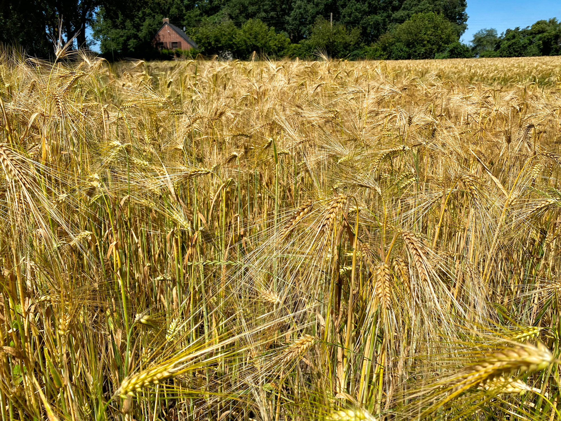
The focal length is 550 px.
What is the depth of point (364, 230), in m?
0.78
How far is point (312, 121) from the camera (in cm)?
90.5
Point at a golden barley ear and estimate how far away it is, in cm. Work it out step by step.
Position in the image: (330, 219)
Endpoints: (318, 249), (340, 194)
Size in pixels = √((340 − 318)² + (249 − 194)²) = 59 px
Actual size ≈ 8.0 cm
Depth = focal length × actual size ÷ size in pixels = 550 × 8.0 ÷ 59 = 74.6 cm
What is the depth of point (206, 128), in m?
0.90
